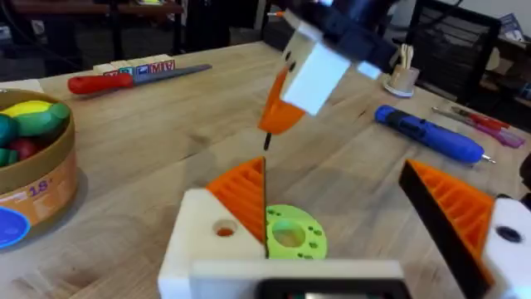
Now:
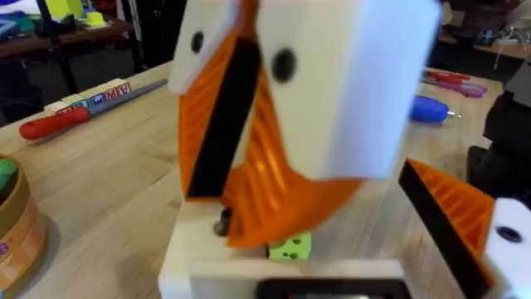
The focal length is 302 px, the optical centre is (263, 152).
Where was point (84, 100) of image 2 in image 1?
[130, 68]
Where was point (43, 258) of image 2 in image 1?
[71, 205]
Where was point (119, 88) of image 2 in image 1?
[165, 64]
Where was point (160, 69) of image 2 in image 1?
[203, 54]
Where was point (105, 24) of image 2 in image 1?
[158, 2]
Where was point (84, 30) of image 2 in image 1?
[137, 4]
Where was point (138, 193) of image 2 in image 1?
[166, 165]
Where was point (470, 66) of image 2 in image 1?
[510, 117]
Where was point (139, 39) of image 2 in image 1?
[184, 24]
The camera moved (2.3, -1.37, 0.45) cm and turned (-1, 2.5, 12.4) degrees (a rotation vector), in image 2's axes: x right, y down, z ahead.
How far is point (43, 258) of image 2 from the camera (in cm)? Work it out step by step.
Same point in image 1: (71, 205)
Lens distortion: small
Without the rotation = (71, 205) rotated by (1, -2.5, -12.4) degrees = (69, 243)
Parallax in x = 69 - 43 = 26 px
Pixels from centre = 69 - 263 = -194 px
Depth = (focal length * move right - pixels from centre * move ahead) / parallax = (302 * 2.3 - (-194) * 0.45) / 26 = (694.6 - (-87.3)) / 26 = 781.9 / 26 = 30.1 cm
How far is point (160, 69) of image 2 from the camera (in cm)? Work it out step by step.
Same point in image 1: (203, 54)
Lens distortion: small
Without the rotation = (203, 54) rotated by (1, -2.5, -12.4) degrees = (168, 64)
Parallax in x = 168 - 160 = 8 px, too small to triangulate
Estimated depth ≈ 74.8 cm
